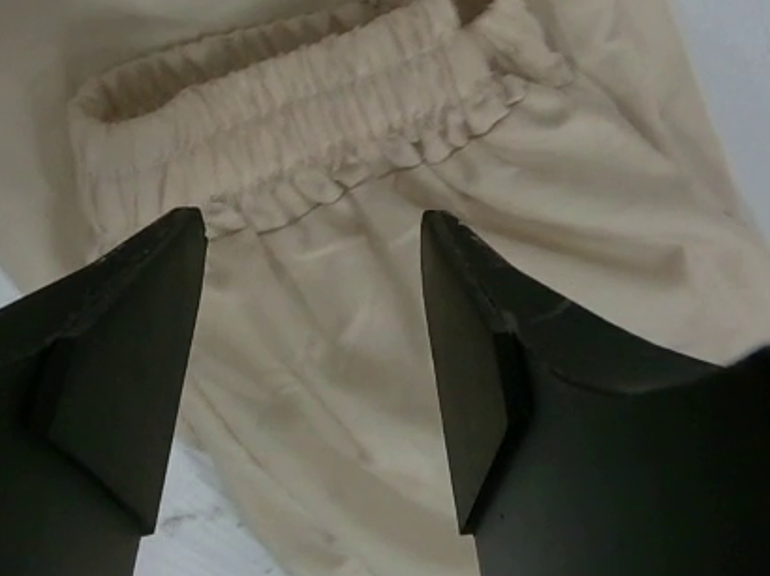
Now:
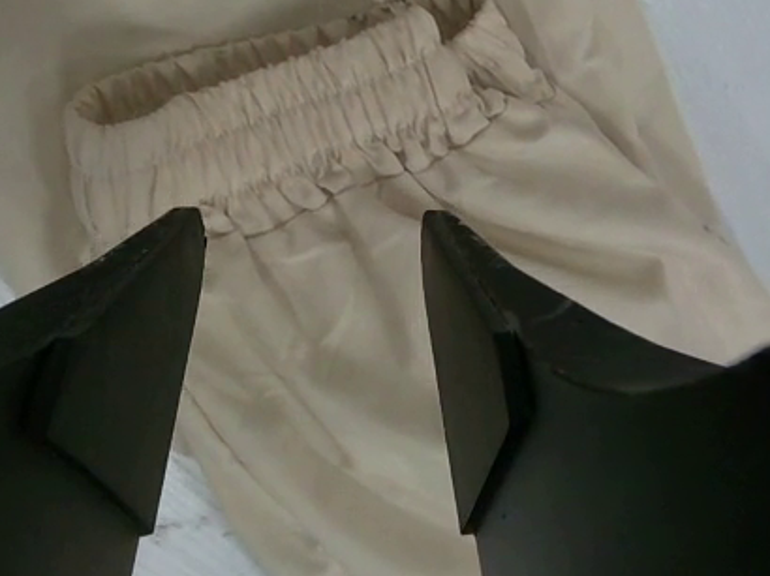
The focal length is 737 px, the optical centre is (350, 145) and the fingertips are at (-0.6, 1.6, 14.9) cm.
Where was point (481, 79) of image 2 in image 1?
[501, 65]
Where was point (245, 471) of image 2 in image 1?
[260, 469]
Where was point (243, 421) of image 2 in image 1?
[258, 419]
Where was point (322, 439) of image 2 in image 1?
[339, 436]
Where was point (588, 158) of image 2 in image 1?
[610, 145]
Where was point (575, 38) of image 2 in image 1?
[596, 19]
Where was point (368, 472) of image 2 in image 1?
[386, 467]
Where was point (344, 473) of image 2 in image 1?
[362, 469]
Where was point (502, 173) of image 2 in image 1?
[523, 163]
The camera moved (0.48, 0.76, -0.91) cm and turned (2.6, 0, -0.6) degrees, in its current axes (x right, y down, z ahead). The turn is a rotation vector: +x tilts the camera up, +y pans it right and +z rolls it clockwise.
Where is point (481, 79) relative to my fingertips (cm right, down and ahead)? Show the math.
Same point in image 1: (501, 65)
Lens distortion: small
With the camera's turn undone = (501, 65) rotated by (-2.6, 0, 0.6) degrees = (501, 100)
Shift in y = 100 - 79 = 21 px
Pixels from centre = 100 - 145 = -45 px
Depth = (focal length · move down - pixels from centre · move ahead) / shift = (737 · 0.76 - (-45) · (-0.91)) / 21 = (560.12 - 40.95) / 21 = 519.17 / 21 = 24.7 cm
Right of the camera = (x - centre x) · depth / focal length = (481 - 350) · 24.7 / 737 = 4.4 cm
Down from the camera = (y - centre y) · depth / focal length = (79 - 145) · 24.7 / 737 = -2.2 cm
Offset = (right, down, depth) - fingertips = (4.4, -2.2, 24.7) - (-0.6, 1.6, 14.9) = (5.0, -3.8, 9.8) cm
Between the fingers? no
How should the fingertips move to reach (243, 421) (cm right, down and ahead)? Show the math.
Same point in image 1: (258, 419)
Lens distortion: small
With the camera's turn undone = (258, 419) rotated by (-2.6, 0, 0.6) degrees = (253, 457)
Shift in y = 457 - 421 = 36 px
Pixels from centre = 457 - 145 = 312 px
Depth = (focal length · move down - pixels from centre · move ahead) / shift = (737 · 0.76 - 312 · (-0.91)) / 36 = (560.12 - (-283.92)) / 36 = 844.04 / 36 = 23.4 cm
Right of the camera = (x - centre x) · depth / focal length = (243 - 350) · 23.4 / 737 = -3.4 cm
Down from the camera = (y - centre y) · depth / focal length = (421 - 145) · 23.4 / 737 = 8.8 cm
Offset = (right, down, depth) - fingertips = (-3.4, 8.8, 23.4) - (-0.6, 1.6, 14.9) = (-2.8, 7.2, 8.5) cm
Between the fingers? no
